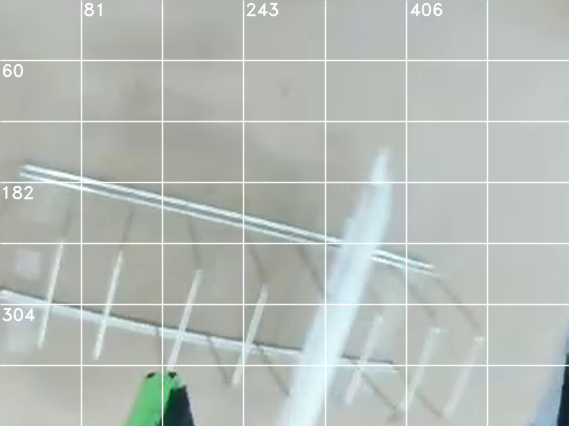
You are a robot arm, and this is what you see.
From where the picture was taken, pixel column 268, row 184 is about 44 cm away.
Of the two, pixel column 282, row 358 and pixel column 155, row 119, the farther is pixel column 282, row 358.
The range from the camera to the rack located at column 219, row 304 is 46 cm.
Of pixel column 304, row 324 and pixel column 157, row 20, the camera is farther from pixel column 304, row 324.
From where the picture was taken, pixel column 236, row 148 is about 43 cm away.
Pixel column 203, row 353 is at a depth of 46 cm.
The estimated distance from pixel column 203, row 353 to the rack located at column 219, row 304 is 4 cm.
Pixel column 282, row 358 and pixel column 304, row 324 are 3 cm apart.
